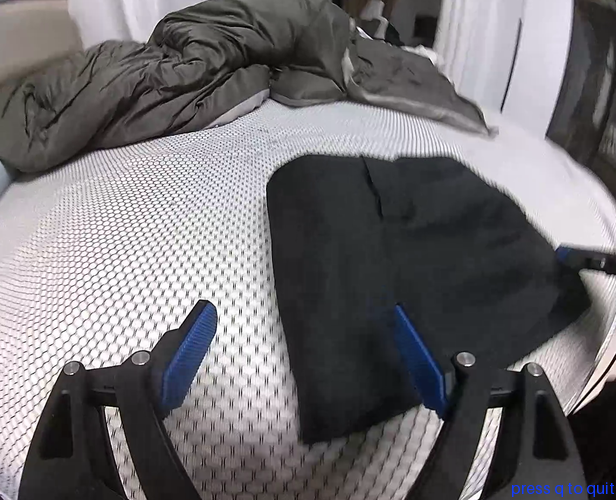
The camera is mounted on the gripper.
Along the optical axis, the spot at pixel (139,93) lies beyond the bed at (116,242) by 170 mm.
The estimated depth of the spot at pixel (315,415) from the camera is 126 mm.
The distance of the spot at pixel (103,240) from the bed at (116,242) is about 23 mm.
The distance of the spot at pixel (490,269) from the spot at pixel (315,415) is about 183 mm.
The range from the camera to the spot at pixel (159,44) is 585 mm.
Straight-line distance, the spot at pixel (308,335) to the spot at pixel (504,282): 176 mm.
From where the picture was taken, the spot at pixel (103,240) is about 242 mm away.
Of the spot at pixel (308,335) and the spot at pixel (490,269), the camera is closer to the spot at pixel (308,335).
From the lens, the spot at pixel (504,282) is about 187 mm away.
